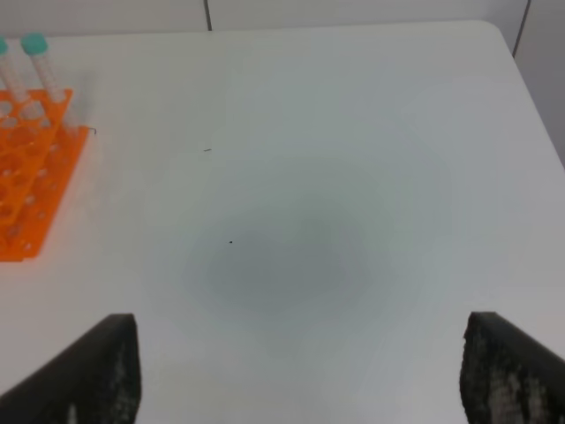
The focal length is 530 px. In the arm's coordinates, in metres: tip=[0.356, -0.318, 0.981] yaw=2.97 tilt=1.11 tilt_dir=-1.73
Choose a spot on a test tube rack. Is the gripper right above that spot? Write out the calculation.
Test tube rack: at (40, 152)
Spot straight below the gripper: below the image
Gap right in the image ≈ -0.223 m
Gap up in the image ≈ 0.304 m
Image right, in the arm's axes = (cos(yaw), sin(yaw)) = (cos(2.97), sin(2.97)) = (-0.985, 0.171)
Image up, in the arm's axes = (-sin(yaw), cos(yaw)) = (-0.171, -0.985)
Move = gap right · image right + gap up · image up = -0.223 · (-0.985, 0.171) + 0.304 · (-0.171, -0.985) = (0.168, -0.338) m
Goal = tip + move = (0.356, -0.318) + (0.168, -0.338) = (0.524, -0.656) m
Distance to move = √(0.168² + (-0.338)²) = 0.377 m
Lined up (within 0.02 m)? 0.377 ≥ 0.02, so no
